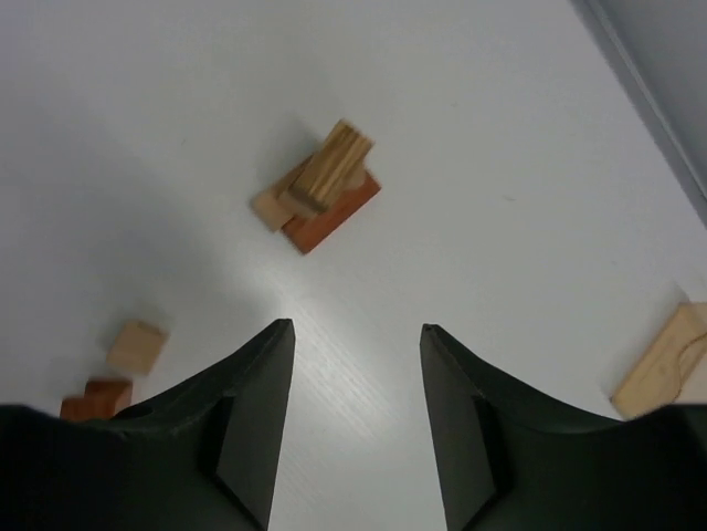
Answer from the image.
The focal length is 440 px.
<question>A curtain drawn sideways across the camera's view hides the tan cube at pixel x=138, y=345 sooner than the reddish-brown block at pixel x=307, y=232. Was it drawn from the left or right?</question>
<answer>left</answer>
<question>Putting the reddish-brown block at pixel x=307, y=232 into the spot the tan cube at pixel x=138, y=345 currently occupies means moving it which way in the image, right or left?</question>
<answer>left</answer>
